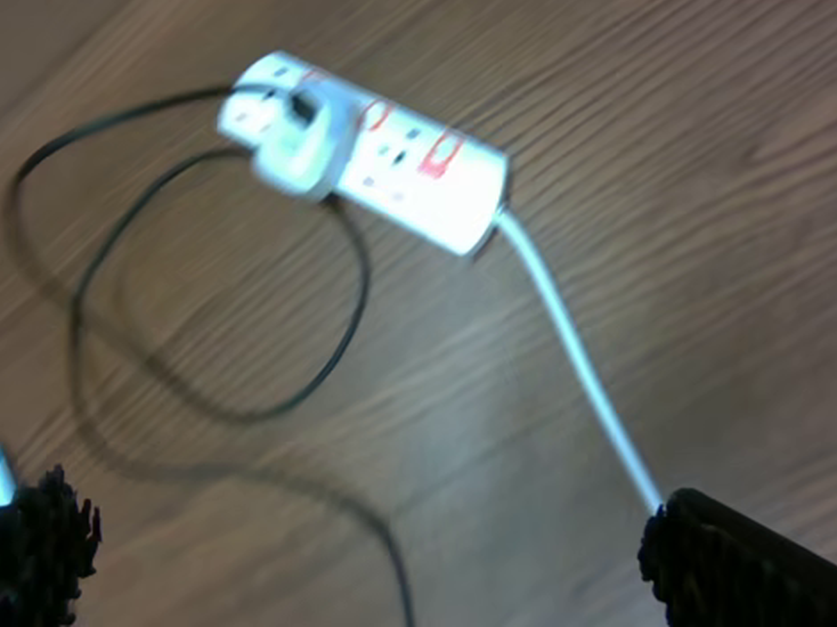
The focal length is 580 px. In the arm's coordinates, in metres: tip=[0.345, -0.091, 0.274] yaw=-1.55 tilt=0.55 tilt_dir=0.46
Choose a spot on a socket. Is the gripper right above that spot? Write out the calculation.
Socket: pixel (426, 173)
Where the gripper would land: (497, 387)
Error right in the image ≈ -0.040 m
Error up in the image ≈ 0.134 m
Image right, in the arm's axes = (cos(yaw), sin(yaw)) = (cos(-1.55), sin(-1.55)) = (0.021, -1.000)
Image up, in the arm's axes = (-sin(yaw), cos(yaw)) = (1.000, 0.021)
Move = error right × image right + error up × image up = -0.040 × (0.021, -1.000) + 0.134 × (1.000, 0.021) = (0.133, 0.043) m
Goal = tip + move = (0.345, -0.091) + (0.133, 0.043) = (0.478, -0.048) m
Distance to move = √(0.133² + 0.043²) = 0.140 m
Lined up (within 0.02 m)? 0.140 ≥ 0.02, so no
